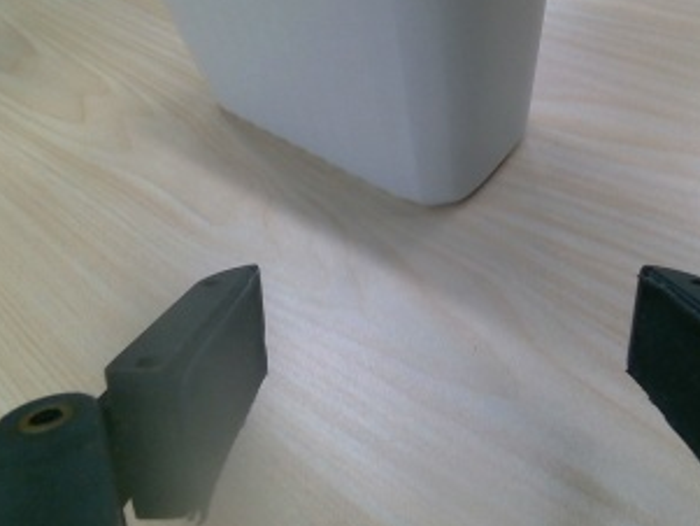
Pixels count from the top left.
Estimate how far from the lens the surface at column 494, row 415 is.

About 142 millimetres

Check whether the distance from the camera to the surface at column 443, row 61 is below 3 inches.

No

